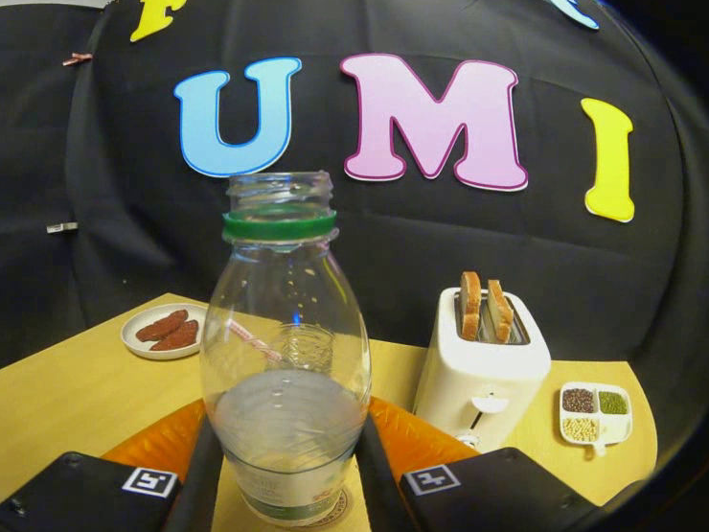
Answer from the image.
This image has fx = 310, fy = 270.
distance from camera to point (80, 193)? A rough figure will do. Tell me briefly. Point (80, 193) sits about 67 cm away.
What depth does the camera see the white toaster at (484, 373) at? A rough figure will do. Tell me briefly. Roughly 25 cm from the viewpoint.
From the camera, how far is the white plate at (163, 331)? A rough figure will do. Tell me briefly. I'd estimate 49 cm.
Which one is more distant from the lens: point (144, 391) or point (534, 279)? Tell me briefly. That's point (534, 279).
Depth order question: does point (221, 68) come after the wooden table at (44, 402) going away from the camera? Yep.
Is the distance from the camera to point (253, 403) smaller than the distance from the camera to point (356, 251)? Yep.
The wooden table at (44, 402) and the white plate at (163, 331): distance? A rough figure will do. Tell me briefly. I get 28 cm.
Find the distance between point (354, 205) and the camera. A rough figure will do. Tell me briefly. Looks like 58 cm.
